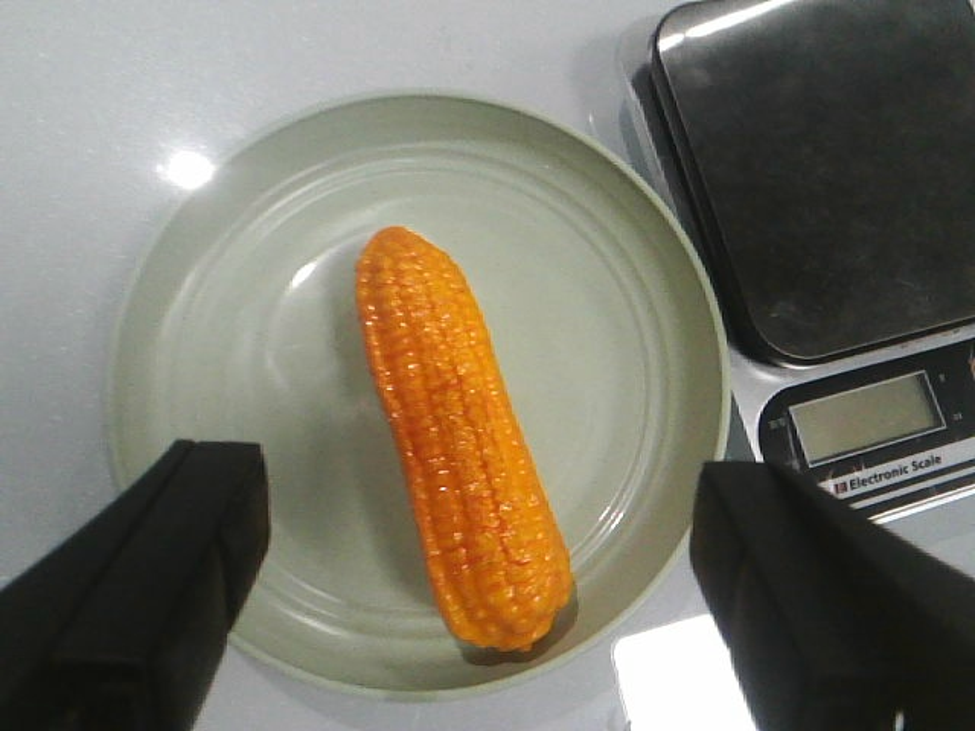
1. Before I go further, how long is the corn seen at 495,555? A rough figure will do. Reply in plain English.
It measures roughly 0.13 metres.
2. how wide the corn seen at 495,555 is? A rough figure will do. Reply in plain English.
Probably around 0.04 metres.
